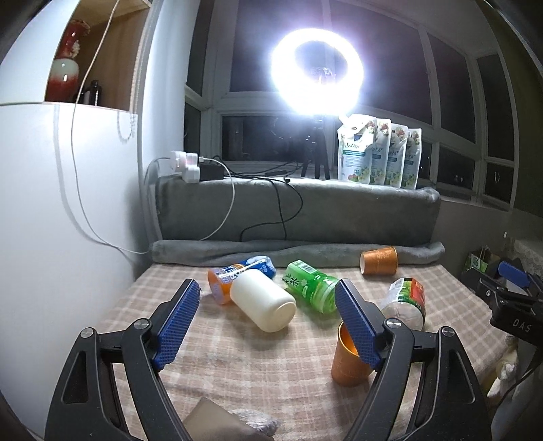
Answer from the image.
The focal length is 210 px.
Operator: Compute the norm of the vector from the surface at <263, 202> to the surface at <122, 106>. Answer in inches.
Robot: 17.5 inches
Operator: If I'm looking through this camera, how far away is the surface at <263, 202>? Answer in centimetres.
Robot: 48.8 centimetres
